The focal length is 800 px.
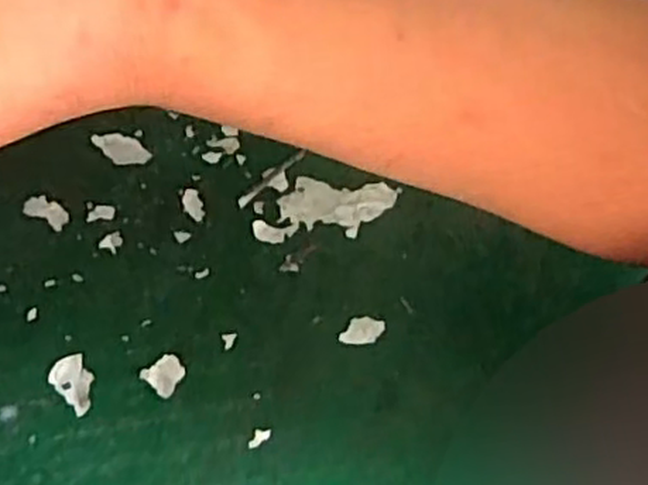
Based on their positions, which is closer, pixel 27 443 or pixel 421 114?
pixel 421 114

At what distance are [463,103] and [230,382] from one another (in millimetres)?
445

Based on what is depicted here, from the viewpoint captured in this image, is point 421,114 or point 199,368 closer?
point 421,114

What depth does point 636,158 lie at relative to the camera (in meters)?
0.271

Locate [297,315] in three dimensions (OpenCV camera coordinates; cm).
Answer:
(-2.1, 6.1, 67.7)

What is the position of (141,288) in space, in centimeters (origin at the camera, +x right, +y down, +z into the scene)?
(-15.3, 3.9, 69.8)

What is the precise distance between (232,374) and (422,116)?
44.1cm

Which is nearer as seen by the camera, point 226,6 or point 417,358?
point 226,6

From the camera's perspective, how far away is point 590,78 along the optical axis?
0.268 metres

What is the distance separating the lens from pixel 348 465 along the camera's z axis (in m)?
0.623

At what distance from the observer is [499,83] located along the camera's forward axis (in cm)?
26.2

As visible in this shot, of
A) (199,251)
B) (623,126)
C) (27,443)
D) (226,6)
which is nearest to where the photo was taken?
(226,6)

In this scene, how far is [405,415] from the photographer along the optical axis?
0.639 m

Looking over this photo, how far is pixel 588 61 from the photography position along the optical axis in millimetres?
269

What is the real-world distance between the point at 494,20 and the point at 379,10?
1.64 inches

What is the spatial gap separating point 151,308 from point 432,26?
485 mm

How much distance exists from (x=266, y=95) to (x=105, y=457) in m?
0.465

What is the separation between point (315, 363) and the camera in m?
0.660

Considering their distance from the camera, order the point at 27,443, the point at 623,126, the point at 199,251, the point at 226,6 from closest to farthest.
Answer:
the point at 226,6 < the point at 623,126 < the point at 27,443 < the point at 199,251

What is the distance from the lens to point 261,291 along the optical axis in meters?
0.689

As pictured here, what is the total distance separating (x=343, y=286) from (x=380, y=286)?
0.031 metres

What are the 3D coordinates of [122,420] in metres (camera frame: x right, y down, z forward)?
(-0.157, 0.141, 0.649)

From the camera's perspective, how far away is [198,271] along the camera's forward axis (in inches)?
27.63
